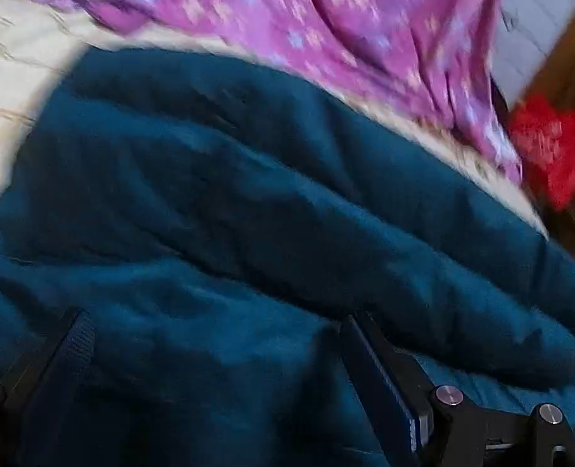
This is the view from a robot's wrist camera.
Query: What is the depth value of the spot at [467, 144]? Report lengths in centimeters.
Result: About 88.9 centimeters from the camera.
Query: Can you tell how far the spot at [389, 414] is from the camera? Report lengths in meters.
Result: 0.084 meters.
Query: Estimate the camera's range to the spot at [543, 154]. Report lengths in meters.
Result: Looks like 1.061 meters.
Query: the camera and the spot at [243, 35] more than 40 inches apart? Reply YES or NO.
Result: NO.
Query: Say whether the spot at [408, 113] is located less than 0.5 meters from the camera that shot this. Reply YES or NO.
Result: NO.
